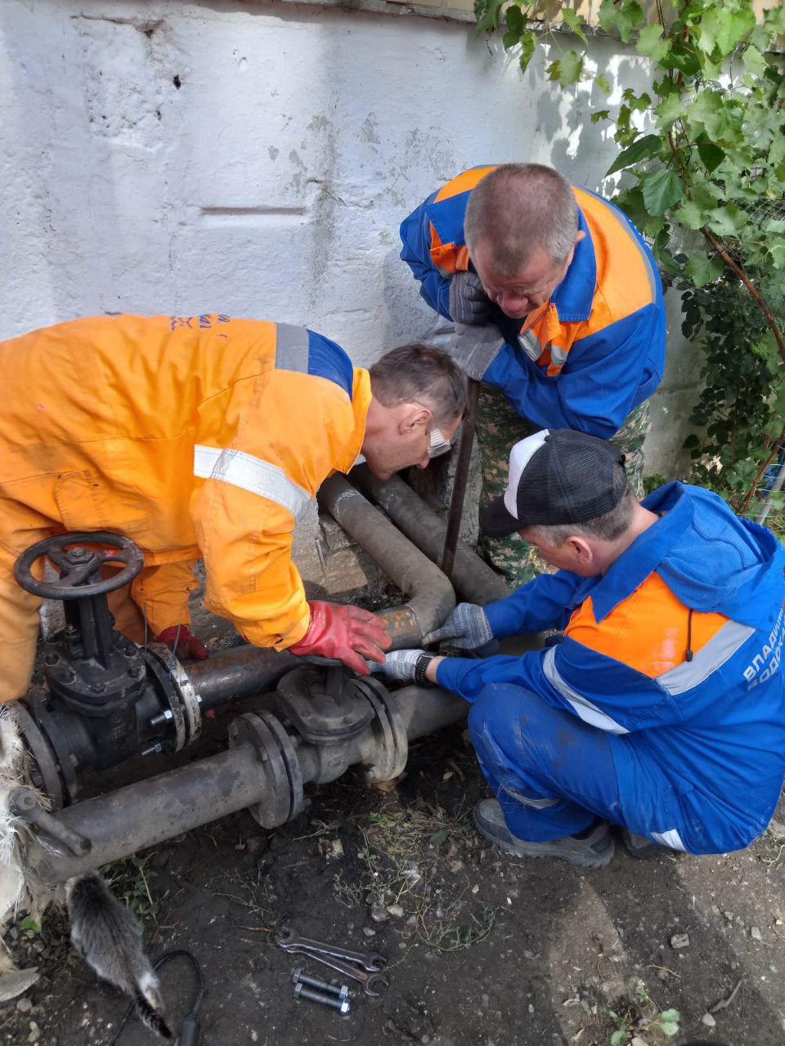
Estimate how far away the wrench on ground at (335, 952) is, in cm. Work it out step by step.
Edge pixels: (274, 935), (382, 967)
Physical span ≈ 31.3 cm
Span in the image = sqrt((382 - 274)^2 + (967 - 935)^2) = 113 px
Focal length ≈ 760 px
Depth = focal length * physical span / span in the image = 760 * 31.3 / 113 = 210.5 cm
